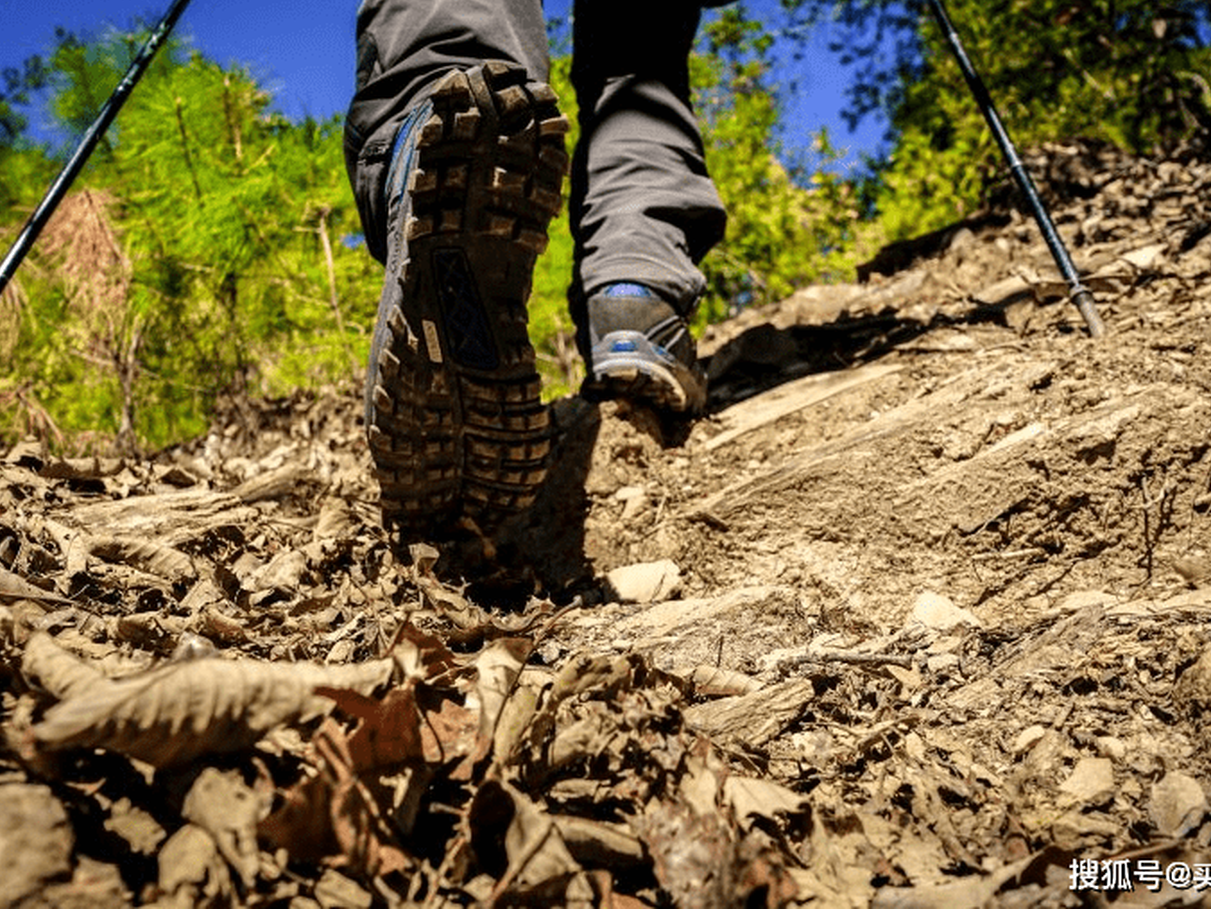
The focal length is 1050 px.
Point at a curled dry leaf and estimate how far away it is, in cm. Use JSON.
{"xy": [188, 703], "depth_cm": 35.3}
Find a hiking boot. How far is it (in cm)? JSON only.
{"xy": [464, 302], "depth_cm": 61.8}
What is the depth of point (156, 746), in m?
0.35
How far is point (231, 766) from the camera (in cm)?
36.8
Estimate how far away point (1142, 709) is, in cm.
47.1
